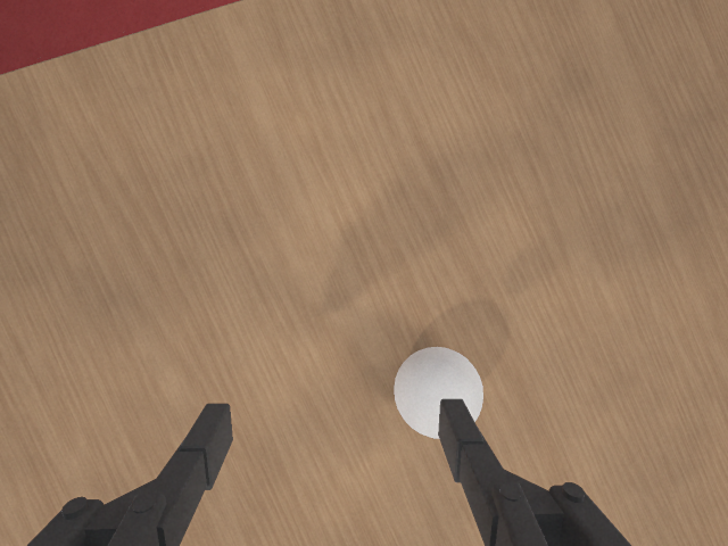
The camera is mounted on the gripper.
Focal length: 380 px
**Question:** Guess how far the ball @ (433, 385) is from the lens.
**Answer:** Around 15.5 cm.

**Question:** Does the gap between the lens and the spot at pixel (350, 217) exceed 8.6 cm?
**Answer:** Yep.

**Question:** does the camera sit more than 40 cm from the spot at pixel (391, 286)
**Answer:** Nope.

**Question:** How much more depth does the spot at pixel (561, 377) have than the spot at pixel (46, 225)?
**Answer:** Around 3.4 cm.

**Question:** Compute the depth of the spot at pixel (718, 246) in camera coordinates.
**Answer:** Around 22.1 cm.

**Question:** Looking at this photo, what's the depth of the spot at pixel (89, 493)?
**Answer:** Around 16.7 cm.

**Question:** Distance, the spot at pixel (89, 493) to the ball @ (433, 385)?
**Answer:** Around 16.0 cm.

